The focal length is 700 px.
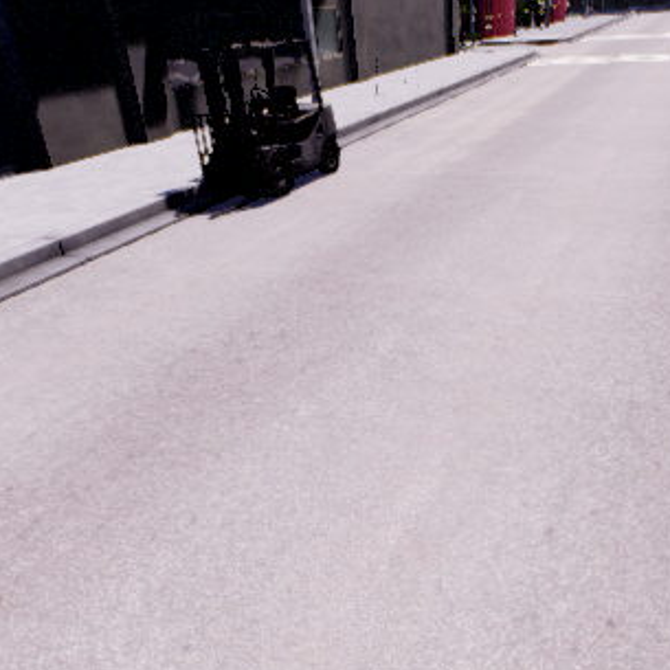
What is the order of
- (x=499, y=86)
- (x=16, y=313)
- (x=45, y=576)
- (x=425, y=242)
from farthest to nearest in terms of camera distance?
(x=499, y=86), (x=425, y=242), (x=16, y=313), (x=45, y=576)

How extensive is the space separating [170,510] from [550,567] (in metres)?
2.25

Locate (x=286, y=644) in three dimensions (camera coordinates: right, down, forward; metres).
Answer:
(-0.21, 1.45, 3.30)

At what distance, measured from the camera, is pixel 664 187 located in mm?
9782

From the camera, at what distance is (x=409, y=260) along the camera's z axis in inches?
316

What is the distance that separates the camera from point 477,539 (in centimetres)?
374

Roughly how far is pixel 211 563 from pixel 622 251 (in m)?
5.78

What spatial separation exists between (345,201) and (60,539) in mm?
7528

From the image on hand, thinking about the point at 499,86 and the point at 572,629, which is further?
the point at 499,86

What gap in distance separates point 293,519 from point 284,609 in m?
0.68

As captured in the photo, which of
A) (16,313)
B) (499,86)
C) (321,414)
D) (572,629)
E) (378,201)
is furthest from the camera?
(499,86)

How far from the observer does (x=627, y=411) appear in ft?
15.3

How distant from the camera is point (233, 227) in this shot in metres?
10.0

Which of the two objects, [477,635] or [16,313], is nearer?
[477,635]

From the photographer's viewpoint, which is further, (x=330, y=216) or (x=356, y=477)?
(x=330, y=216)

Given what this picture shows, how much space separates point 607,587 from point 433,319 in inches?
136

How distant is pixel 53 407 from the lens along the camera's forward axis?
226 inches

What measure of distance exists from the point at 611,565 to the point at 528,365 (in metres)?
2.22

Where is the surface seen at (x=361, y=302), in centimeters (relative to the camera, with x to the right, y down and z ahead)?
(30, -32, 704)

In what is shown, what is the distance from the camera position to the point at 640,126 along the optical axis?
14.3 metres

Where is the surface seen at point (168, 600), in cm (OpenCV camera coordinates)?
(-82, 135, 367)

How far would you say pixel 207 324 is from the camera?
6.95 m

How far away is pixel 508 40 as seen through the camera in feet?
137
